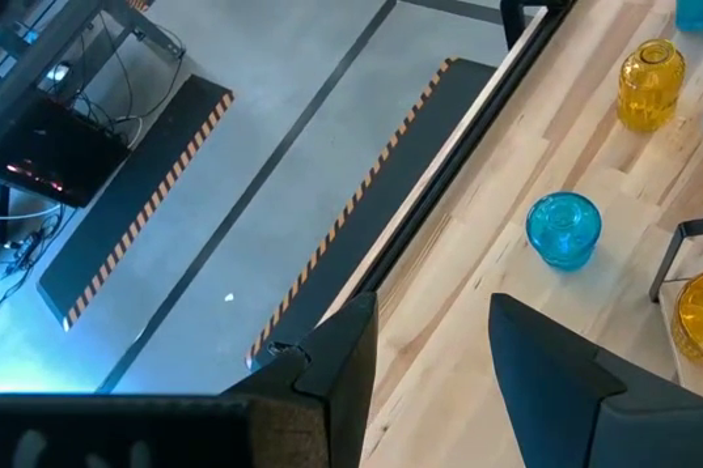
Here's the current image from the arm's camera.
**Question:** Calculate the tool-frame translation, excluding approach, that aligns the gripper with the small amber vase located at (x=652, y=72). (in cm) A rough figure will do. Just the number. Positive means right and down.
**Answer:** (24, -7)

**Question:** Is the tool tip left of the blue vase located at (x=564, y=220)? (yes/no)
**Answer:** yes

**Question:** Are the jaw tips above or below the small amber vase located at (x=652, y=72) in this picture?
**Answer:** below

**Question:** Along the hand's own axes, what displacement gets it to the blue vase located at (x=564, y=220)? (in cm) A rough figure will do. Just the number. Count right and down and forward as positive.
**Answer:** (14, 7, 29)

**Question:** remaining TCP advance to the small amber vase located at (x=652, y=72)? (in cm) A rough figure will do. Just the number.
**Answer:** 36

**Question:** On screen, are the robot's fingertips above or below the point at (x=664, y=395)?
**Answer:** above

